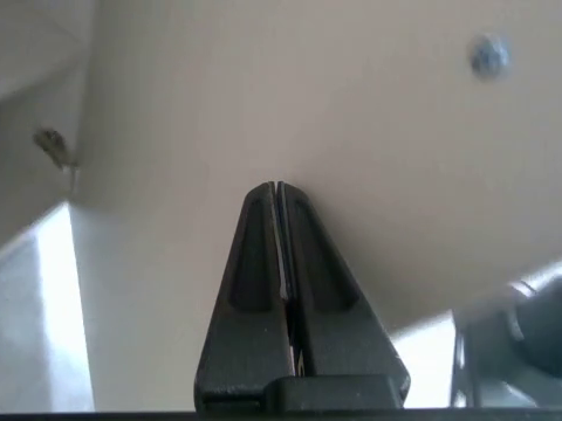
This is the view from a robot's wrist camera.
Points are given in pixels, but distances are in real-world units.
Between the spot at pixel (0, 108) and the spot at pixel (67, 105), the distance is 137 mm.
The camera sees the spot at pixel (67, 105) at a depth of 422 mm.
The segment joining the spot at pixel (18, 174) and the spot at pixel (2, 313) has a length of 224 mm.
The spot at pixel (19, 356) appears at a camera distance of 542 mm.
Looking through the camera, the spot at pixel (18, 174) is about 529 mm away.
The nearer to the camera, of the spot at pixel (0, 108) and the spot at pixel (2, 313), is the spot at pixel (0, 108).
In this image, the depth of the spot at pixel (66, 136) is roughly 453 mm.
The estimated distance from the spot at pixel (66, 136) to the spot at pixel (46, 292) is 306 mm.
